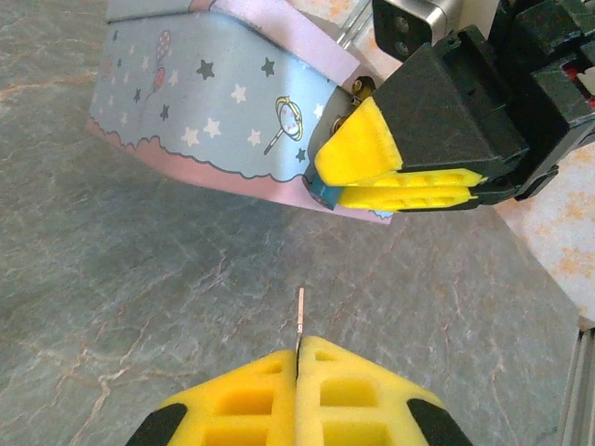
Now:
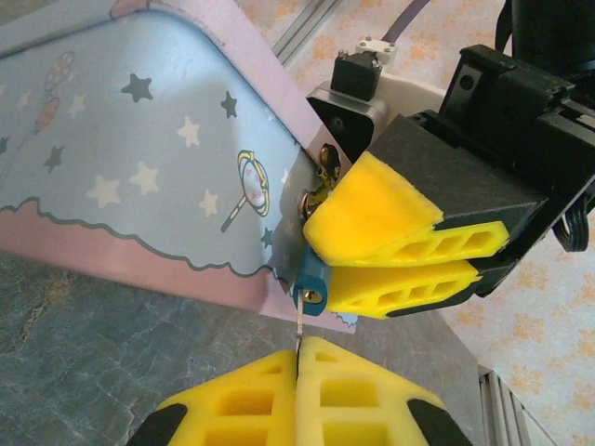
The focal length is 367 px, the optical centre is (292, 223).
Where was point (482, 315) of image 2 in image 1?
[591, 265]
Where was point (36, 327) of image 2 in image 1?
[163, 189]
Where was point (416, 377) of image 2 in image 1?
[492, 303]
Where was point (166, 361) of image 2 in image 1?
[250, 230]
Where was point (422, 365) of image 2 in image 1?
[502, 296]
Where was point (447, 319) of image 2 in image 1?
[548, 267]
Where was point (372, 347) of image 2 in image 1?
[444, 267]
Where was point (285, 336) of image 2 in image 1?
[354, 238]
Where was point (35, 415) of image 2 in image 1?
[163, 238]
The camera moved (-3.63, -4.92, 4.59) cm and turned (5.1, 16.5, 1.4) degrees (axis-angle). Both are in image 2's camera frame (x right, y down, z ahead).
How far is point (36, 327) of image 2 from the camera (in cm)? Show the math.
In image 1: (163, 189)
Lens distortion: small
Without the rotation = (163, 189) rotated by (-5.1, -16.5, -1.4) degrees = (27, 224)
Disparity in y = 224 - 327 = -103 px
Pixels from centre = 224 - 223 = 1 px
Depth = (focal length × move down - pixels from centre × move ahead) / disparity = (367 × (-4.92) - 1 × 4.59) / (-103) = (-1805.64 - 4.59) / (-103) = -1810.23 / (-103) = 17.6 cm
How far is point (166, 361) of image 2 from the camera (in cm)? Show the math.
In image 1: (250, 230)
Lens distortion: small
Without the rotation = (250, 230) rotated by (-5.1, -16.5, -1.4) degrees = (136, 267)
Disparity in y = 267 - 361 = -94 px
Pixels from centre = 267 - 223 = 44 px
Depth = (focal length × move down - pixels from centre × move ahead) / disparity = (367 × (-4.92) - 44 × 4.59) / (-94) = (-1805.64 - 201.96) / (-94) = -2007.6 / (-94) = 21.4 cm
